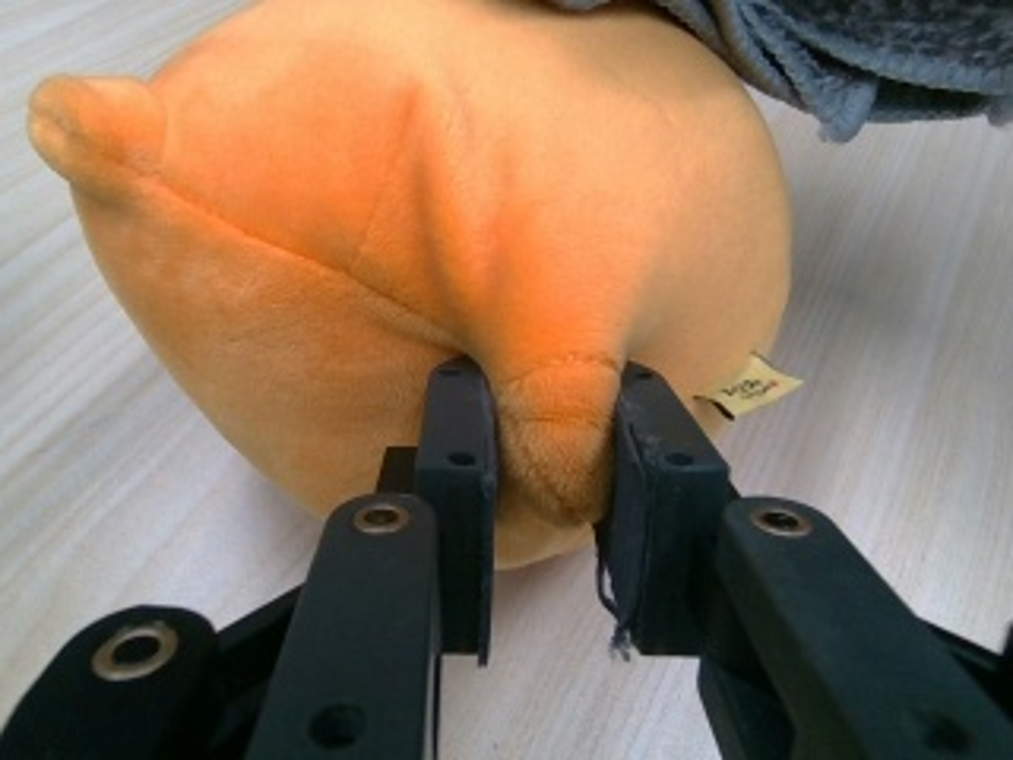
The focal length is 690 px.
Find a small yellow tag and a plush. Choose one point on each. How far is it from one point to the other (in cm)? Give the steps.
Small yellow tag: at (764, 384), depth ≈ 10.3 cm
Plush: at (403, 182), depth ≈ 8.7 cm
Offset across the image ≈ 5.8 cm
Depth offset = 10.3 - 8.7 = 1.6 cm
Total distance = sqrt(offset across the image^2 + depth offset^2) = sqrt(5.8^2 + 1.6^2) = 6.0 cm
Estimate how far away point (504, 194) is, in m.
0.087
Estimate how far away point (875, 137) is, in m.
0.274
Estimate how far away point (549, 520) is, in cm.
9.0
